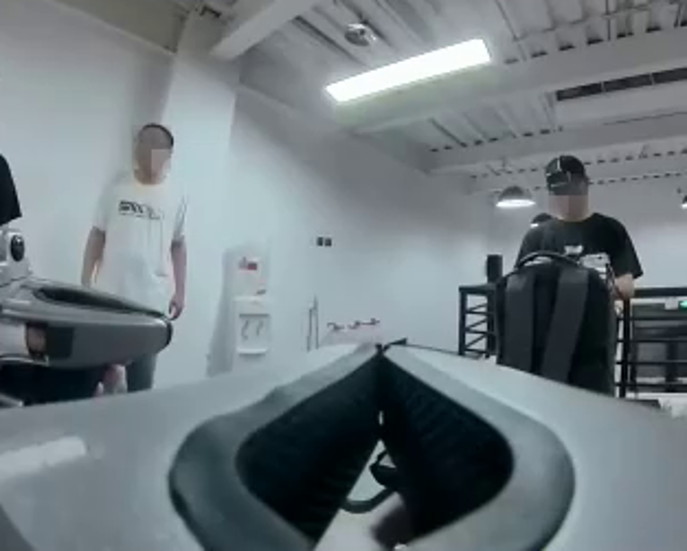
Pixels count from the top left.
Is the distance from the camera to the surface at (606,205) smaller than the distance from the camera to the surface at (527,170)? Write 1 for yes and 0 for no. -> 1
Find the depth of the surface at (264,126). I need it in cm. -> 262 centimeters or so.
Is the camera closer to the surface at (174,5) than to the surface at (341,154)? Write 1 for yes and 0 for no. -> 1
Work out how far the surface at (552,51) is from the camera's viewpoint. I need it in cm. -> I'd estimate 191 centimeters.
